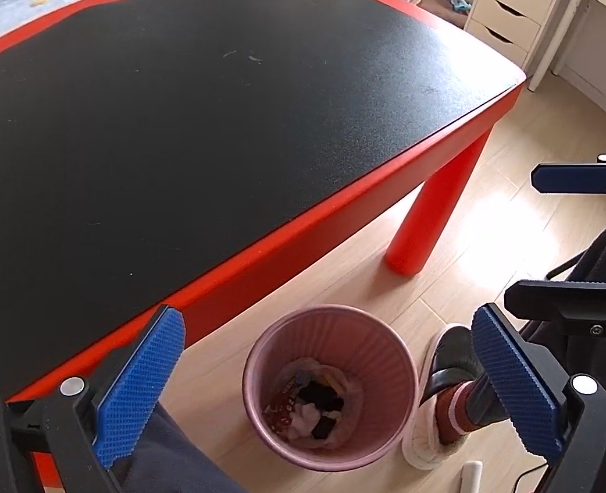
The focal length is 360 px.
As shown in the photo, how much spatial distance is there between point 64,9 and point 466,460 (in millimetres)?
994

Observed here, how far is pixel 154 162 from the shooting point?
207 millimetres

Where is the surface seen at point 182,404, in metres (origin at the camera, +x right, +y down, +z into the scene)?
(-0.207, 0.271, 0.547)

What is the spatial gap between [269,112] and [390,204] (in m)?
0.109

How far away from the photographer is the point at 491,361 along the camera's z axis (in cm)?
9.0

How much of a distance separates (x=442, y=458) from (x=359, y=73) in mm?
564

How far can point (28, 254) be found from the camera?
16.2cm

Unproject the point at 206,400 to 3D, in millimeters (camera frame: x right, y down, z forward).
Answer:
(-166, 262, 556)

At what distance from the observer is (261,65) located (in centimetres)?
27.6

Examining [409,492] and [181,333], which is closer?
[181,333]

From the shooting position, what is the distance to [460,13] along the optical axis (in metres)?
1.507

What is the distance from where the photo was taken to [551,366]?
0.228 ft

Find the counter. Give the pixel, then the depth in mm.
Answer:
(185, 144), 217 mm

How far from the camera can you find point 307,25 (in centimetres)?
33.3

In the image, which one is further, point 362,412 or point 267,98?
point 362,412

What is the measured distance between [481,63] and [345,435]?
55.3 centimetres

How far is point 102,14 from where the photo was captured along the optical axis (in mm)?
334

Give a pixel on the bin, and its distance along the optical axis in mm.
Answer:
(266,354), 452 mm

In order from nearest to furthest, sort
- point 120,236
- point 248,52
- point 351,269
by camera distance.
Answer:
point 120,236 < point 248,52 < point 351,269
